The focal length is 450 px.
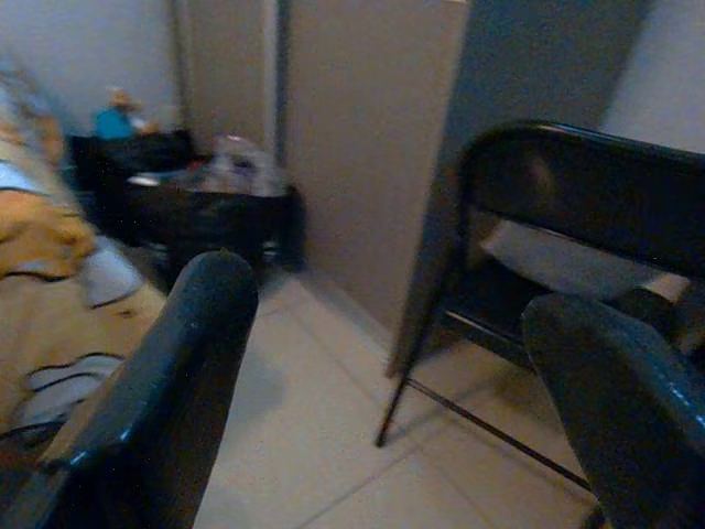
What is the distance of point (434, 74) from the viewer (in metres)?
0.767

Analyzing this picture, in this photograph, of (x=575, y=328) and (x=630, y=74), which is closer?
(x=575, y=328)

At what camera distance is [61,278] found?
1.857ft

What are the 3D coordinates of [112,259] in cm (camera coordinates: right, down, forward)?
(-33.9, -0.8, 63.0)

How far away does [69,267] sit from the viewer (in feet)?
1.879

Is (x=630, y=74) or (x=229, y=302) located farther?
(x=630, y=74)

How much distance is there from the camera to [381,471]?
877 mm

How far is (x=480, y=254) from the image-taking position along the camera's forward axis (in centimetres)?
88.8

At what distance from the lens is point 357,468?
0.876 meters

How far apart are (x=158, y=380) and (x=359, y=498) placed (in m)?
0.873

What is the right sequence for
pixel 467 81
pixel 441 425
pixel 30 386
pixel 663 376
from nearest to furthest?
1. pixel 663 376
2. pixel 30 386
3. pixel 467 81
4. pixel 441 425

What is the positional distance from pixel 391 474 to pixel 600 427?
2.892 ft

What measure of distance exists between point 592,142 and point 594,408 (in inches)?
20.51

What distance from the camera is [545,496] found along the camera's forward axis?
2.850 feet

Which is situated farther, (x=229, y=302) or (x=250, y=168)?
(x=250, y=168)

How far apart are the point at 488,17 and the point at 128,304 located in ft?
2.308

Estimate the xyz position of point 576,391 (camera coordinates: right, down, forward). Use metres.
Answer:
(0.042, 0.024, 0.084)

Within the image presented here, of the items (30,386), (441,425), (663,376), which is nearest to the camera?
(663,376)

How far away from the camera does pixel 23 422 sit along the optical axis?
0.587 metres

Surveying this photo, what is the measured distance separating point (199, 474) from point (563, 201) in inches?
24.49

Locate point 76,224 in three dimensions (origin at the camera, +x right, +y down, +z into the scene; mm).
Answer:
(-361, -53, 582)

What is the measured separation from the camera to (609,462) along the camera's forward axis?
7.5 cm
